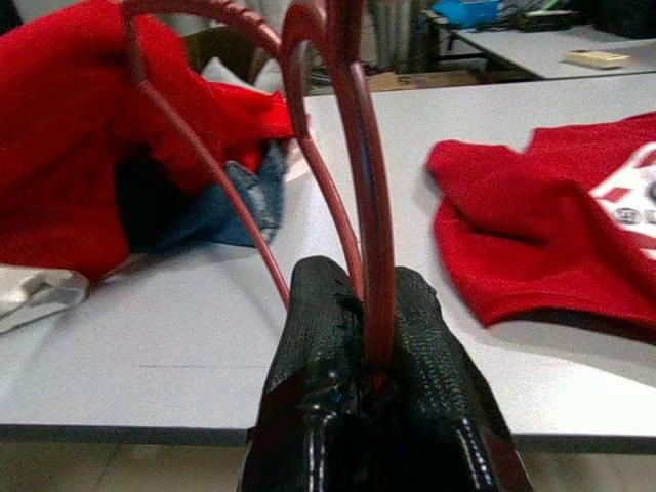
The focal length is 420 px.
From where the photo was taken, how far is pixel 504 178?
31.8cm

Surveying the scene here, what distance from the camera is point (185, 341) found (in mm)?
266

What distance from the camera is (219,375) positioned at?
0.242 metres

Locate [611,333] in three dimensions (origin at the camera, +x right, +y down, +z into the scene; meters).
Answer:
(0.169, 0.056, 0.242)

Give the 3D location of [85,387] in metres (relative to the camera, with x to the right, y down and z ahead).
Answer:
(-0.140, 0.087, 0.241)

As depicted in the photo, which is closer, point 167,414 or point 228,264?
point 167,414

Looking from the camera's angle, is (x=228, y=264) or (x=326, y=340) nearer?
(x=326, y=340)

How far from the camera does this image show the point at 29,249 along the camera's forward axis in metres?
0.274

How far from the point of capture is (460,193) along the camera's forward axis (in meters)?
0.353

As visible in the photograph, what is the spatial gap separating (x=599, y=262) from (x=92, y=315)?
0.344 m

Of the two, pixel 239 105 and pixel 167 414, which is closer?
pixel 167 414

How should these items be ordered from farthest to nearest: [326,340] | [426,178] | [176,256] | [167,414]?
[426,178] → [176,256] → [167,414] → [326,340]

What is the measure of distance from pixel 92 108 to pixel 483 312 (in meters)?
0.275

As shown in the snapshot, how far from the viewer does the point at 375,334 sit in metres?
0.062

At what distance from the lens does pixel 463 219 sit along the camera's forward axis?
0.349 meters

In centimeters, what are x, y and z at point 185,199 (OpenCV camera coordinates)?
(-11.6, -3.3, 33.9)

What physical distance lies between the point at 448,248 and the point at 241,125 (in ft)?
0.736

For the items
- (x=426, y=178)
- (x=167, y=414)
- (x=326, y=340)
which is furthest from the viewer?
(x=426, y=178)

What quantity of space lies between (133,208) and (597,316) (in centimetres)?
32.7

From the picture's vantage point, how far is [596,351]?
233 mm

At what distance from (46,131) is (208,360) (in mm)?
169

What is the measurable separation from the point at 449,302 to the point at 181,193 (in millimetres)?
223

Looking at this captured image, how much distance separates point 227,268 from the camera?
329 mm
